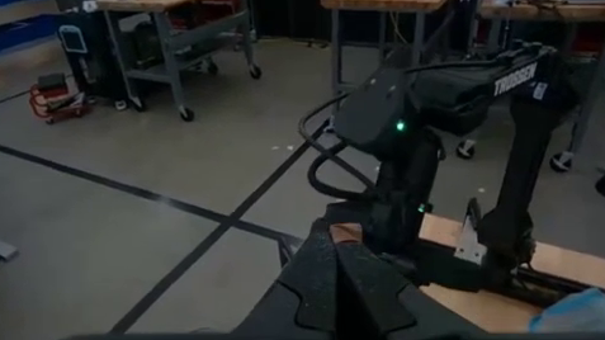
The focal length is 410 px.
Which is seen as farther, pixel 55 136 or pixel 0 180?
pixel 55 136

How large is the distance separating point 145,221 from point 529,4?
2.553 meters

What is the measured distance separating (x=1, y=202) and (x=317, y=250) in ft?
11.027

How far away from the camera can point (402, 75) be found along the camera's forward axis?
0.412m

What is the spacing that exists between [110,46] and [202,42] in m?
0.849

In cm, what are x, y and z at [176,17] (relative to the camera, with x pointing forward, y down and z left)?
(390.0, -144.8, 119.5)

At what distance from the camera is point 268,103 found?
154.55 inches

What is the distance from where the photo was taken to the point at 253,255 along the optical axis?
2.193 m

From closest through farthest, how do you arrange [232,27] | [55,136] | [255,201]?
[255,201] < [55,136] < [232,27]

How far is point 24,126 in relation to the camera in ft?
12.427

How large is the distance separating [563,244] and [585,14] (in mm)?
1194

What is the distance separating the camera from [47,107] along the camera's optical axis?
378.1 cm

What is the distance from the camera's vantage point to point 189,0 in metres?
3.299

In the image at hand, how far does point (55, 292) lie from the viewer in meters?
2.031

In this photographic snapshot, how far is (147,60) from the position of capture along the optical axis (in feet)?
12.482

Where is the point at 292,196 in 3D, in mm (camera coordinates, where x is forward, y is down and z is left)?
(2649, 169, 68)

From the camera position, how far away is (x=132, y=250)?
7.468 ft

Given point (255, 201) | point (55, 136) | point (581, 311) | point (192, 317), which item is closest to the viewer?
point (581, 311)

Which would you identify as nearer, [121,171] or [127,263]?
[127,263]

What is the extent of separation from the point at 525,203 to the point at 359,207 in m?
0.390

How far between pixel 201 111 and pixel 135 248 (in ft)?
6.067

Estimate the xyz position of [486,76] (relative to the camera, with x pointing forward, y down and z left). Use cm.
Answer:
(41.0, -9.2, -18.2)

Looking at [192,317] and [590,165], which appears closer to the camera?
[192,317]
